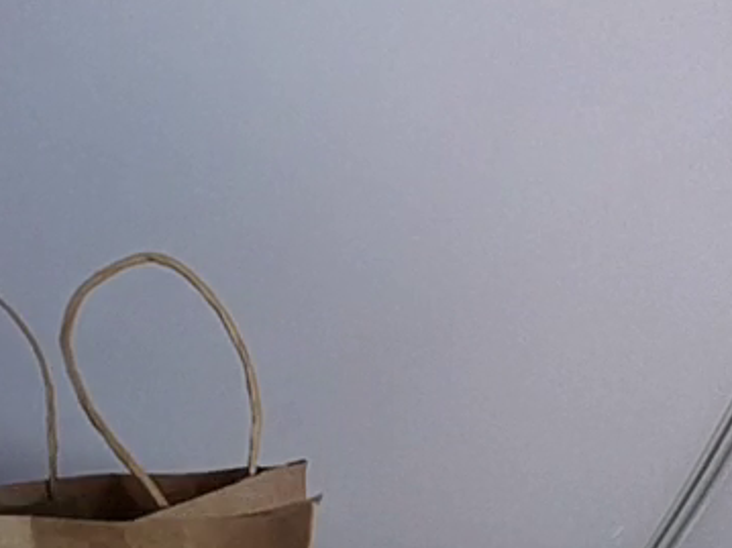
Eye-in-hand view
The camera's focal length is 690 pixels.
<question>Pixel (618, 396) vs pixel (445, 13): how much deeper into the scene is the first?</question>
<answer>approximately 22.8 centimetres</answer>
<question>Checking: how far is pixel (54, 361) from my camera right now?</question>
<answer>approximately 52.7 centimetres</answer>
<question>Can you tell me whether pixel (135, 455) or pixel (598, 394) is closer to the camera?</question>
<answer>pixel (135, 455)</answer>
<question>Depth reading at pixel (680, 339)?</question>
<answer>approximately 79.8 centimetres</answer>
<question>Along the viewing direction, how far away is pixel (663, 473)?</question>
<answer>approximately 88.0 centimetres</answer>
